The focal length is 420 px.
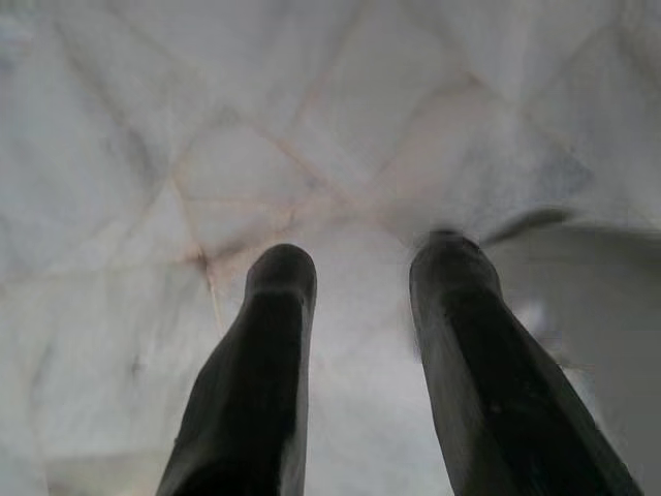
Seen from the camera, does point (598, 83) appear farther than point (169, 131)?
No

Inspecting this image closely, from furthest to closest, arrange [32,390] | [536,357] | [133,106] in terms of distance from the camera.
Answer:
[32,390] → [133,106] → [536,357]

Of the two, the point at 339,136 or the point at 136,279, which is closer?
the point at 339,136

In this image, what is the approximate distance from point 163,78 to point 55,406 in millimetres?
542

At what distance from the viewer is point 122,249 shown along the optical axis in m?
0.623

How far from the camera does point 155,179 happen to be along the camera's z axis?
60.4cm

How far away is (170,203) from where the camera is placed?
0.605 m

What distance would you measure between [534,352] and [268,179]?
541mm

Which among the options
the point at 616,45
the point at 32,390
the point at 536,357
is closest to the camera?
the point at 536,357

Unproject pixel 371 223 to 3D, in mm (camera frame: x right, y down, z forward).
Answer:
(52, -32, 570)

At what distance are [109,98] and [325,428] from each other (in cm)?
56.6

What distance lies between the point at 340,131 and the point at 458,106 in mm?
155

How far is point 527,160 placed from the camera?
539 mm

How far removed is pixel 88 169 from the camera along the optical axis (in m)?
0.615

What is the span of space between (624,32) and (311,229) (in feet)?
1.509

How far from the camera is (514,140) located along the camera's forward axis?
0.538 meters

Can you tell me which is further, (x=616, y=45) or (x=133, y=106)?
(x=133, y=106)

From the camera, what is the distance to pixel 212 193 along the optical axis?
1.953 feet

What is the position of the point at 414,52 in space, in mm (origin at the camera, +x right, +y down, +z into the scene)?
(105, -251, 539)

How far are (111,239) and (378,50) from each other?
0.465m

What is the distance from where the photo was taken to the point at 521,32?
525 millimetres

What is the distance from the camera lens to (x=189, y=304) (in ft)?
2.039

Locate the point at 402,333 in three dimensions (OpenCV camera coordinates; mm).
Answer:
(96, 118, 583)
